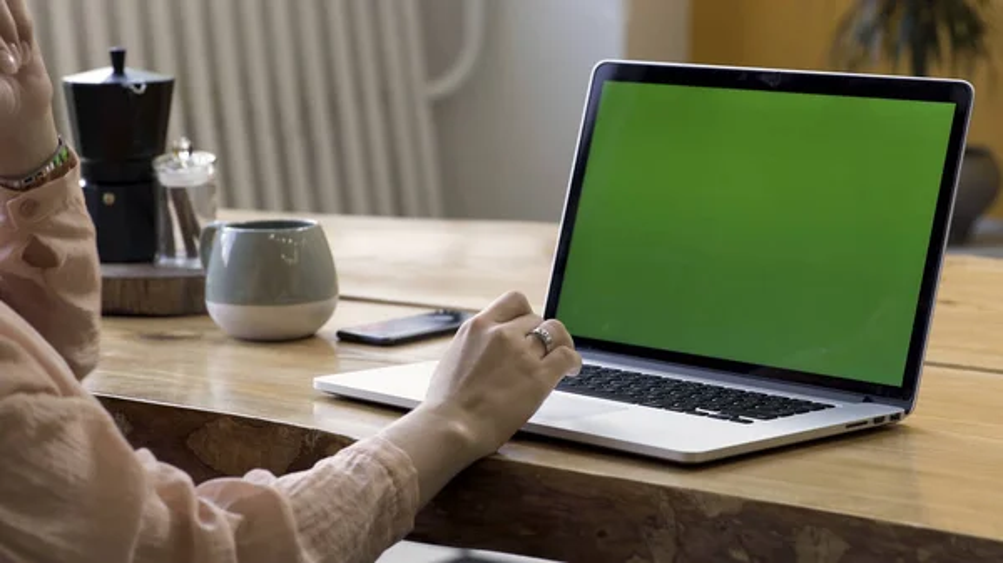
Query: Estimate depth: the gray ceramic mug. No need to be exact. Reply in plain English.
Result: Looks like 7 feet.
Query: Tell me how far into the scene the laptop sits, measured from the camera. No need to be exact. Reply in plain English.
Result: The camera is 6 feet from the laptop.
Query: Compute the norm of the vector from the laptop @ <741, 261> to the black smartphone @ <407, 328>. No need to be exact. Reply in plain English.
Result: Around 1 foot.
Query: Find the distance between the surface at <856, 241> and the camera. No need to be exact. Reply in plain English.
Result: Around 6 feet.
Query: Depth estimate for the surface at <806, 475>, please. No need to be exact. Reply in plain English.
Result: About 5 feet.
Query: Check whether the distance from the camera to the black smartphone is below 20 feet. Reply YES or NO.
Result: YES
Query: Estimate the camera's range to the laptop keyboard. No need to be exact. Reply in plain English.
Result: I'd say 6 feet.
